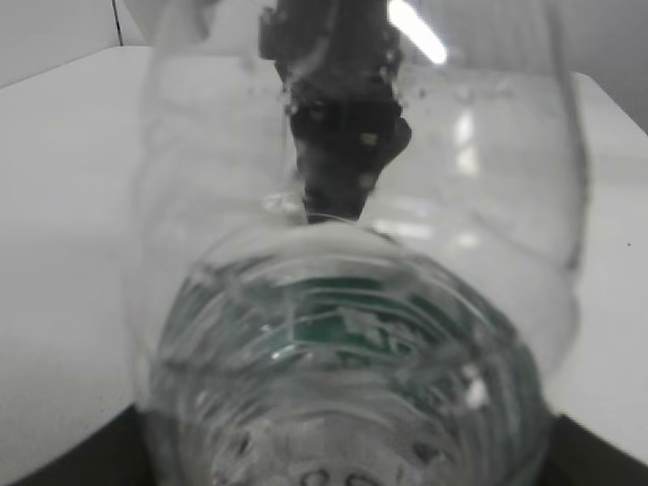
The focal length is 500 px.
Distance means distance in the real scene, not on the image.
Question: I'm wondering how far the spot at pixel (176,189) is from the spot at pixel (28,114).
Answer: 20.2 cm.

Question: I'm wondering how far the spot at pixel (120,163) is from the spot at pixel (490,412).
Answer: 31.5 cm.

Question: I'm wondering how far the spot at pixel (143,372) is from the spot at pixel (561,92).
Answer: 49.8 cm.

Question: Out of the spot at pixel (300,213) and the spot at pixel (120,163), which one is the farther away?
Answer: The spot at pixel (120,163).

